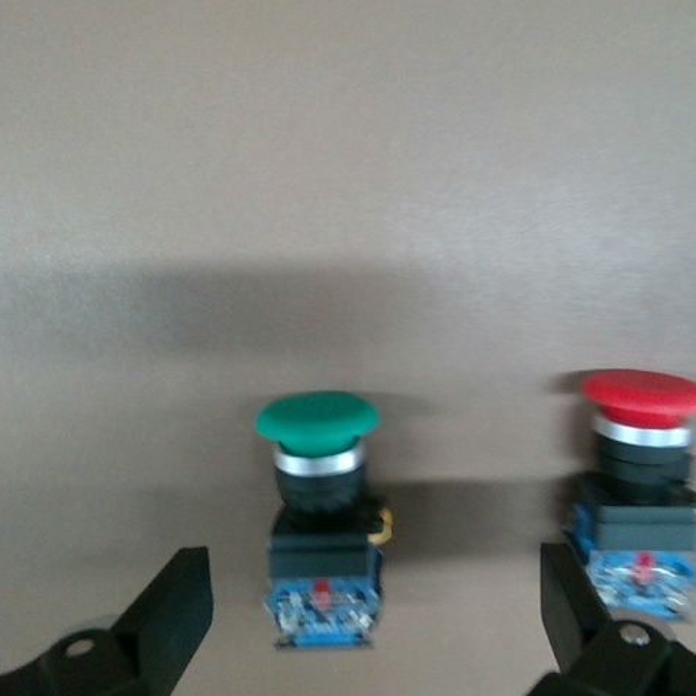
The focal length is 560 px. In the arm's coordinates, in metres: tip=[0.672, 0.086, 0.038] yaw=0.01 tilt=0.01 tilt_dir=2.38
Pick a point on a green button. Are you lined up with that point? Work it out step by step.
Green button: at (319, 500)
Where the gripper would land: (378, 529)
Offset right in the picture ≈ -0.018 m
Offset up in the picture ≈ 0.011 m
Picture right, in the arm's axes = (cos(yaw), sin(yaw)) = (cos(0.01), sin(0.01)) = (1.000, 0.010)
Picture up, in the arm's axes = (-sin(yaw), cos(yaw)) = (-0.010, 1.000)
Move = offset right * picture right + offset up * picture up = -0.018 * (1.000, 0.010) + 0.011 * (-0.010, 1.000) = (-0.018, 0.011) m
New position = tip + move = (0.672, 0.086) + (-0.018, 0.011) = (0.654, 0.097) m
Length of the move = sqrt((-0.018)^2 + 0.011^2) = 0.021 m
Lined up (within 0.02 m)? 0.021 >= 0.02, so no
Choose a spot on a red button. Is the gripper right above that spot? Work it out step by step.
Red button: at (644, 485)
Where the gripper would land: (378, 529)
Offset right in the picture ≈ 0.084 m
Offset up in the picture ≈ 0.014 m
Picture right, in the arm's axes = (cos(yaw), sin(yaw)) = (cos(0.01), sin(0.01)) = (1.000, 0.010)
Picture up, in the arm's axes = (-sin(yaw), cos(yaw)) = (-0.010, 1.000)
Move = offset right * picture right + offset up * picture up = 0.084 * (1.000, 0.010) + 0.014 * (-0.010, 1.000) = (0.084, 0.015) m
New position = tip + move = (0.672, 0.086) + (0.084, 0.015) = (0.756, 0.101) m
Length of the move = sqrt(0.084^2 + 0.015^2) = 0.085 m
Lined up (within 0.02 m)? 0.085 >= 0.02, so no
